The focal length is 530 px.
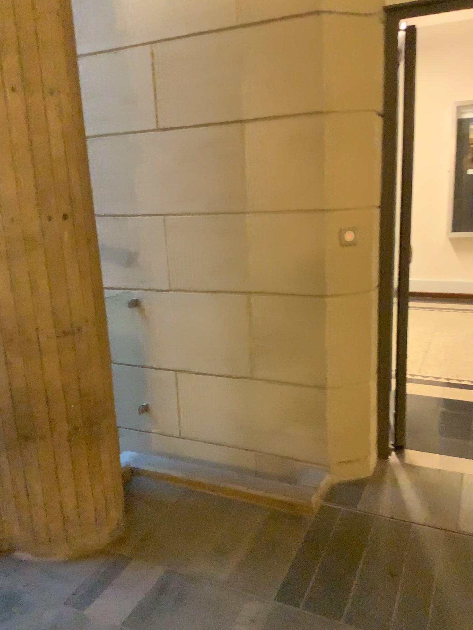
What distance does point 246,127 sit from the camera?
2.36m

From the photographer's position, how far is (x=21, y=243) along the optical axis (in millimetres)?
1888

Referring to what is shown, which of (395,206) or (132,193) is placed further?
(132,193)

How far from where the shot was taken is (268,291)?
8.24 feet

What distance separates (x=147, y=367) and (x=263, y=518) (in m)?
1.02

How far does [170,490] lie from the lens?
259 centimetres

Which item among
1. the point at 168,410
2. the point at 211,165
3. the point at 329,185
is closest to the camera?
the point at 329,185

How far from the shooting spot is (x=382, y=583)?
196cm

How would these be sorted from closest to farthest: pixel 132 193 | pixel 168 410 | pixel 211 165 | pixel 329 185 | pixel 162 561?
pixel 162 561 < pixel 329 185 < pixel 211 165 < pixel 132 193 < pixel 168 410

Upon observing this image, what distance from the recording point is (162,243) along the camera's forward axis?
269 centimetres

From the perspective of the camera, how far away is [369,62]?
223cm

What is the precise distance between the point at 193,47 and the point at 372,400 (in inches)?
73.0

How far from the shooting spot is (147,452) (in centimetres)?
302

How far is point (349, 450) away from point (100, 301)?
1405 mm

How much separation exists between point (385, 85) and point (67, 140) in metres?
1.39

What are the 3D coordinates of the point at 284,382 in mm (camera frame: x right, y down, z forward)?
(230, 326, 2593)

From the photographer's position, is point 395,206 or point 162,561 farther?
point 395,206

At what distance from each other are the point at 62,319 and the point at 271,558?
1231 mm

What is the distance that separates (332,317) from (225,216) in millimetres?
681

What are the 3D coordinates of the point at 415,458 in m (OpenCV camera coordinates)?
(0.94, 0.75, 2.81)

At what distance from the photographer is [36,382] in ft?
6.59

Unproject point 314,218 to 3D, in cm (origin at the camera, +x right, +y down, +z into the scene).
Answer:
(34, -42, 233)

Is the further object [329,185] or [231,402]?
[231,402]
